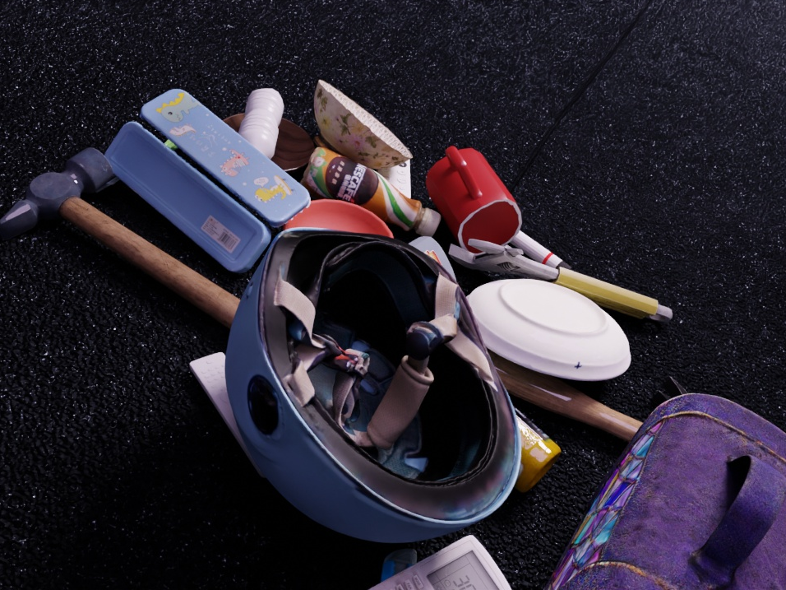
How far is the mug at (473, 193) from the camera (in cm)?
88.1
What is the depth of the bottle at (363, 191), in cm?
88.1
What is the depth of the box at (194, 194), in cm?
79.1
